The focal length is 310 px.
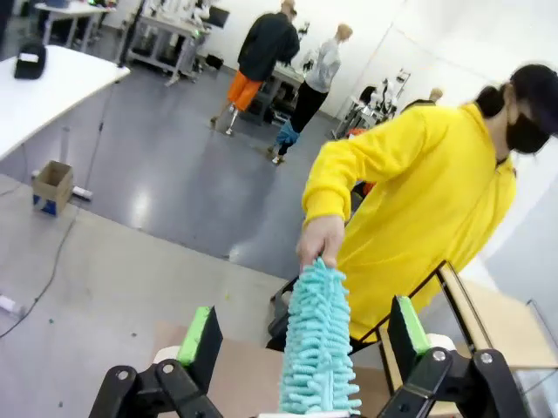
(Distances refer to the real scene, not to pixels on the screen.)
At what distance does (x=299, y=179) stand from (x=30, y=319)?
2794 millimetres

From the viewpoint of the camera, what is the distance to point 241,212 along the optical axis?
7.997 ft

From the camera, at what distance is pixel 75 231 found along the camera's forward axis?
1.53 metres

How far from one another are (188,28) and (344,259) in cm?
370.2

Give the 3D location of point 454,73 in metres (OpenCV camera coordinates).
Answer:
(2.838, -2.547, 4.331)

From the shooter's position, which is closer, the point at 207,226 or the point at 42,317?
the point at 42,317

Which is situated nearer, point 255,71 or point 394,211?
point 394,211

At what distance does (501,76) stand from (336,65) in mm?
2570

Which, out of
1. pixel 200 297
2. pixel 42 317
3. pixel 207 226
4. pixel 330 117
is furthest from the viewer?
pixel 330 117

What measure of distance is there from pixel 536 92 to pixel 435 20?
5.92 metres

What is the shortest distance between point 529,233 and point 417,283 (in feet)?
5.15

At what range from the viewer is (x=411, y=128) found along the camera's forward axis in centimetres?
64.7

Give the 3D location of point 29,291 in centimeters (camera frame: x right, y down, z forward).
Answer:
(-123.1, 31.7, 113.5)

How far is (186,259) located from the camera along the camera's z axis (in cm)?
182.2

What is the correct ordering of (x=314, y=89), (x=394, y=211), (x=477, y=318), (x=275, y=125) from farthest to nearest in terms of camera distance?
1. (x=275, y=125)
2. (x=314, y=89)
3. (x=394, y=211)
4. (x=477, y=318)

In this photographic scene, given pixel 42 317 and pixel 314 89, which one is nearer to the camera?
pixel 42 317

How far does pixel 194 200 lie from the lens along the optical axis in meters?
2.26

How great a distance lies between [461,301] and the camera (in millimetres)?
433

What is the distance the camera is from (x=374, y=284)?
0.84 metres

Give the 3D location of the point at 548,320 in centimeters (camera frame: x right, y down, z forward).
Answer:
(274.8, 98.9, 235.1)

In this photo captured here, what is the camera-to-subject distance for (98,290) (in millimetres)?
1373

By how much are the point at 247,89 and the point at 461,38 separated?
13.323ft

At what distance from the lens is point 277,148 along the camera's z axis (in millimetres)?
3330
